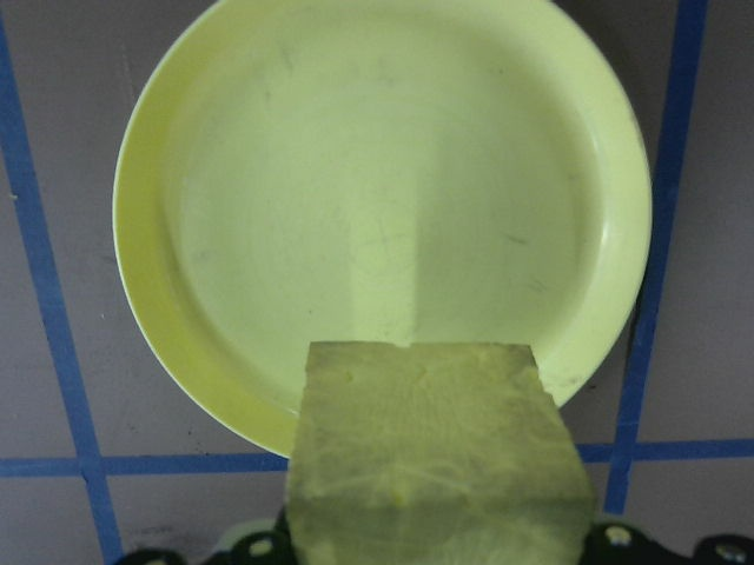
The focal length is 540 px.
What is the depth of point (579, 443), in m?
0.242
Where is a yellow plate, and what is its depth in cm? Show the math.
Pixel: (402, 171)
Endpoints: (114, 227), (649, 227)
Apparent span = 649 - 114 = 535 px
Actual span ≈ 18.5 cm
Depth = focal length × actual span / apparent span = 540 × 18.5 / 535 = 18.7 cm
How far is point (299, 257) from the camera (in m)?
0.207
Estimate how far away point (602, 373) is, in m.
0.230
